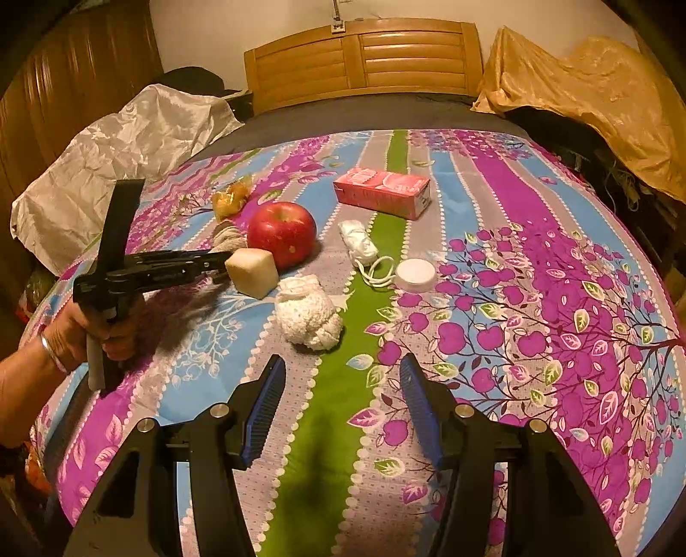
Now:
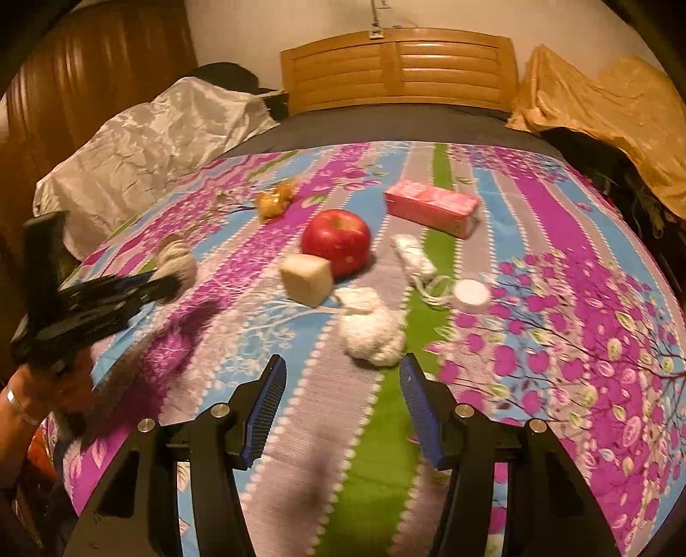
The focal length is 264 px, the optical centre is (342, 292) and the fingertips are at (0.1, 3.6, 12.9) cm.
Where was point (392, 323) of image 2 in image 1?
[326, 306]
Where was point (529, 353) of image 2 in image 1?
[479, 329]
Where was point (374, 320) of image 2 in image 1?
[307, 305]
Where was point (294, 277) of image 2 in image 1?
[237, 271]
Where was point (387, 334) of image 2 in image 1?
[320, 318]
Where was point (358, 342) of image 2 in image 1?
[291, 327]
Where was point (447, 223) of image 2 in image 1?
[395, 205]
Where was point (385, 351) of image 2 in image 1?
[319, 334]
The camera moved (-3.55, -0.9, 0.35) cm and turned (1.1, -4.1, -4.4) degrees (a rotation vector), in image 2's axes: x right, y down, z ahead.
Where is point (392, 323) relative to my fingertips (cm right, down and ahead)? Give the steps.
Match in image 1: (326, 306)
Lens distortion: small
Corrected for the turn = (326, 306) rotated by (-1.1, 4.1, 4.4) degrees = (344, 311)
Disparity in x = 344 - 392 = -48 px
Pixels from centre = 344 - 342 = 2 px
Depth = (focal length * move right - pixels from centre * move ahead) / disparity = (264 * (-3.55) - 2 * 0.35) / (-48) = (-937.2 - 0.7) / (-48) = -937.9 / (-48) = 19.5 cm
Right of the camera = (x - centre x) * depth / focal length = (392 - 342) * 19.5 / 264 = 3.7 cm
Down from the camera = (y - centre y) * depth / focal length = (323 - 292) * 19.5 / 264 = 2.3 cm
Offset = (right, down, depth) - fingertips = (3.7, 2.3, 19.5) - (0.1, 3.6, 12.9) = (3.6, -1.3, 6.6) cm
If I closed now, would that point be between the fingertips? no
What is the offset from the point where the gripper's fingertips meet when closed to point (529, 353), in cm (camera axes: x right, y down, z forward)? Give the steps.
Match in image 1: (479, 329)
Lens distortion: too large to triangulate
Depth by eye ≈ 17.4 cm
Right of the camera ≈ 15.6 cm
Down from the camera ≈ 5.1 cm
Offset = (right, down, depth) - fingertips = (15.6, 5.1, 17.4) - (0.1, 3.6, 12.9) = (15.5, 1.5, 4.5) cm
If I closed now, would that point be between the fingertips? no
